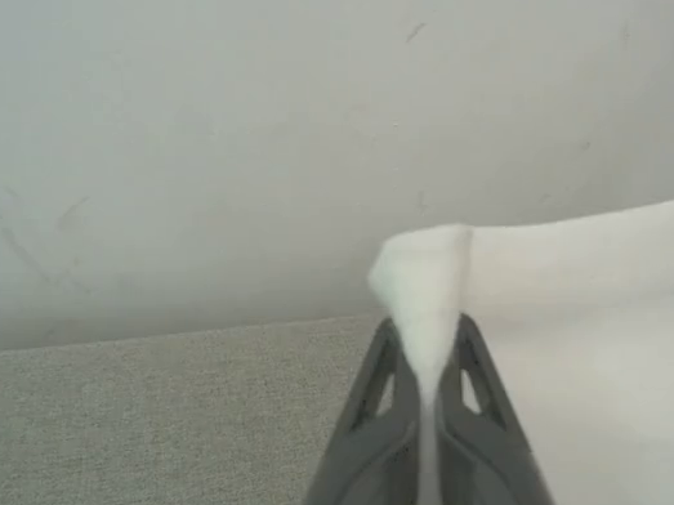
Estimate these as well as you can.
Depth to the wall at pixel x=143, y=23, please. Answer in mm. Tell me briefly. Its depth is about 350 millimeters.
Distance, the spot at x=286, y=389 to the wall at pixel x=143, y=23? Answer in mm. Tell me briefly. It's about 204 millimeters.
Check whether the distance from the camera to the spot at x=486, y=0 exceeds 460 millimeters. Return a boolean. false
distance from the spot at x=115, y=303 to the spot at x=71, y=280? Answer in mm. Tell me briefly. Somewhere around 34 millimeters.
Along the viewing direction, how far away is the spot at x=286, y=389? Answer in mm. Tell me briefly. Around 337 millimeters.
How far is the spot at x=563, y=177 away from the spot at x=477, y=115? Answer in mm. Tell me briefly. Around 94 millimeters, point to point.
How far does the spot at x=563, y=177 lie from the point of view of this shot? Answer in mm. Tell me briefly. The camera is 453 millimeters from the spot at x=563, y=177.
